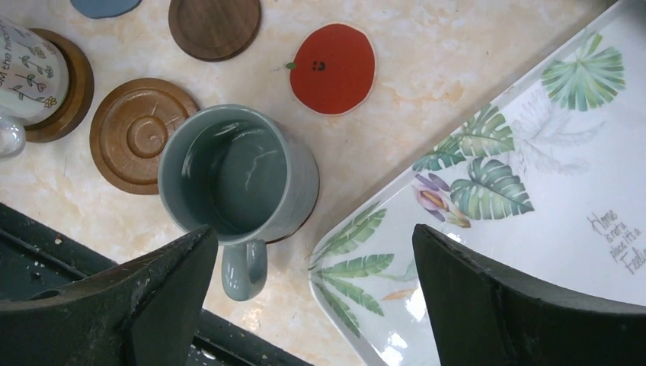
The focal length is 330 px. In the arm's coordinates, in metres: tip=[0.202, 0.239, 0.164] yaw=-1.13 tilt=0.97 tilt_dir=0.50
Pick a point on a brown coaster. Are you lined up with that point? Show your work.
Brown coaster: at (146, 107)
Where the gripper would land if it went straight down: (330, 225)
Error right in the picture ≈ -0.172 m
Error up in the picture ≈ 0.107 m
Picture right, in the arm's axes = (cos(yaw), sin(yaw)) = (cos(-1.13), sin(-1.13)) = (0.427, -0.904)
Picture up, in the arm's axes = (-sin(yaw), cos(yaw)) = (0.904, 0.427)
Move = error right × picture right + error up × picture up = -0.172 × (0.427, -0.904) + 0.107 × (0.904, 0.427) = (0.023, 0.201) m
Target = tip + move = (0.202, 0.239) + (0.023, 0.201) = (0.225, 0.440) m
Distance to move = √(0.023² + 0.201²) = 0.202 m
Lined up (within 0.02 m)? 0.202 ≥ 0.02, so no
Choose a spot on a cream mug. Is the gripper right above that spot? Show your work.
Cream mug: at (34, 76)
Where the gripper would land if it went straight down: (330, 225)
Error right in the picture ≈ -0.247 m
Error up in the picture ≈ 0.122 m
Picture right, in the arm's axes = (cos(yaw), sin(yaw)) = (cos(-1.13), sin(-1.13)) = (0.427, -0.904)
Picture up, in the arm's axes = (-sin(yaw), cos(yaw)) = (0.904, 0.427)
Move = error right × picture right + error up × picture up = -0.247 × (0.427, -0.904) + 0.122 × (0.904, 0.427) = (0.005, 0.275) m
Target = tip + move = (0.202, 0.239) + (0.005, 0.275) = (0.207, 0.514) m
Distance to move = √(0.005² + 0.275²) = 0.275 m
Lined up (within 0.02 m)? 0.275 ≥ 0.02, so no
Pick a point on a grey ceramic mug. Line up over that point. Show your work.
Grey ceramic mug: at (238, 177)
Where the gripper would land if it went straight down: (330, 225)
Error right in the picture ≈ -0.082 m
Error up in the picture ≈ 0.042 m
Picture right, in the arm's axes = (cos(yaw), sin(yaw)) = (cos(-1.13), sin(-1.13)) = (0.427, -0.904)
Picture up, in the arm's axes = (-sin(yaw), cos(yaw)) = (0.904, 0.427)
Move = error right × picture right + error up × picture up = -0.082 × (0.427, -0.904) + 0.042 × (0.904, 0.427) = (0.003, 0.092) m
Target = tip + move = (0.202, 0.239) + (0.003, 0.092) = (0.205, 0.331) m
Distance to move = √(0.003² + 0.092²) = 0.092 m
Already lined up (within 0.02 m)? 0.092 ≥ 0.02, so no
